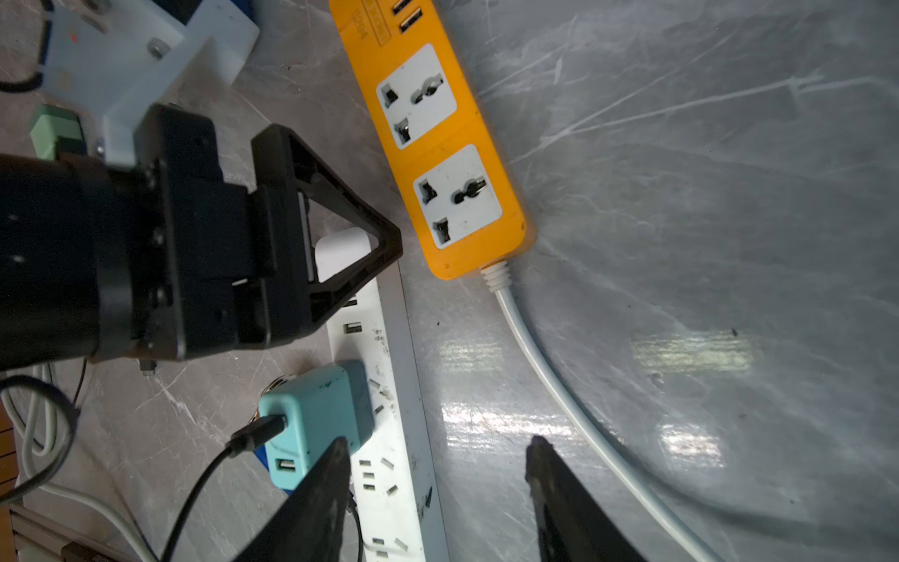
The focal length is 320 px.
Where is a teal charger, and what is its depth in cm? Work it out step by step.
Location: (323, 403)
Opposite edges: (280, 433), (373, 415)
Apparent size = sqrt((373 - 280)^2 + (433 - 415)^2) = 95 px
Actual size ≈ 4.7 cm
Distance from the camera = focal length * actual size / apparent size = 320 * 4.7 / 95 = 15.8 cm
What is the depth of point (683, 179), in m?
0.135
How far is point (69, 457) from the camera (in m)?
0.397
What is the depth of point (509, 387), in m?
0.169
